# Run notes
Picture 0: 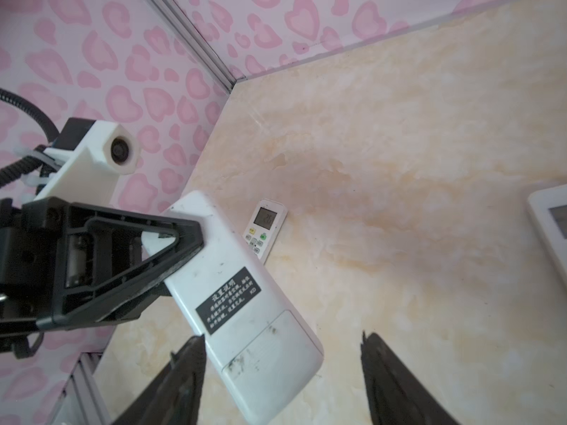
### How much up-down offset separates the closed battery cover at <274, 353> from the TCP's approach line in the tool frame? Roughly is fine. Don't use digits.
Down four centimetres

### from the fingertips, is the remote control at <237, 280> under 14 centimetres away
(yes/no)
Yes

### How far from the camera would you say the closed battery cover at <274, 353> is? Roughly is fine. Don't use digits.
Thirteen centimetres

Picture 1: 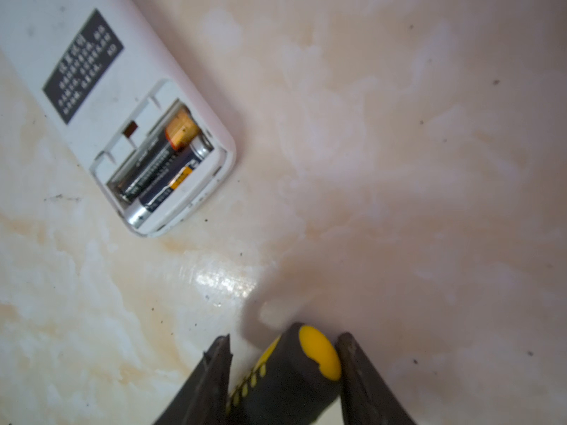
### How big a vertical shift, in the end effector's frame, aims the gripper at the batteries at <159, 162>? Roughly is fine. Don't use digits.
Up six centimetres

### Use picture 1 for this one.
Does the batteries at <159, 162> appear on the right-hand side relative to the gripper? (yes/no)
No

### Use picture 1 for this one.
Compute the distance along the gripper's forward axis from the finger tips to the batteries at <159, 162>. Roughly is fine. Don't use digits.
Three centimetres

